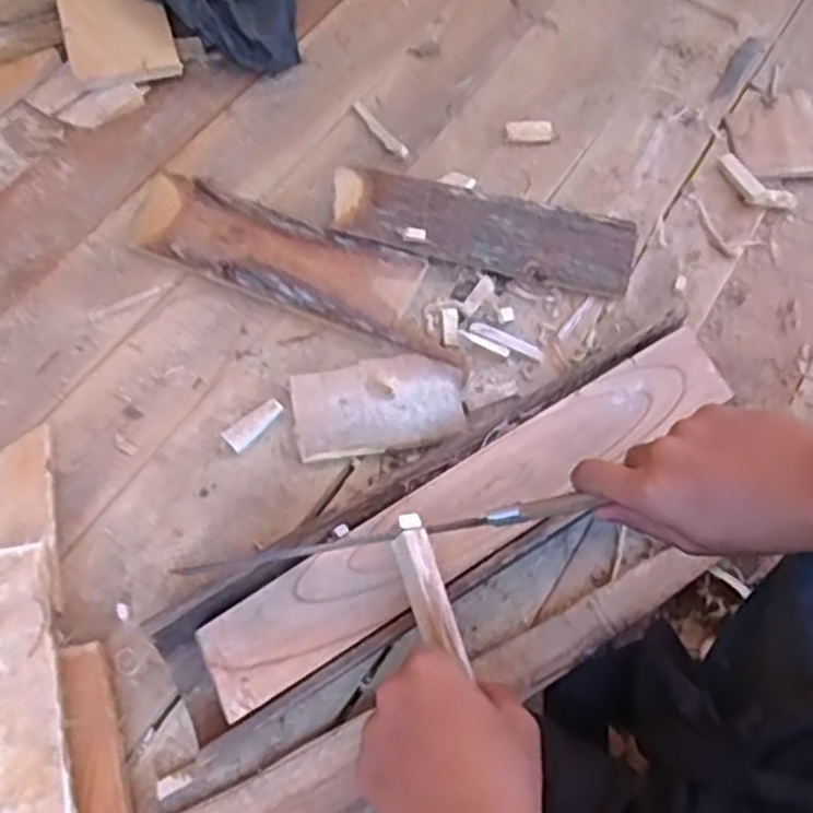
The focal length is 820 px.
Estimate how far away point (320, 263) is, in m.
0.661
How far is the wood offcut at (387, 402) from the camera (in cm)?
60.5
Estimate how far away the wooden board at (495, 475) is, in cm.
52.6
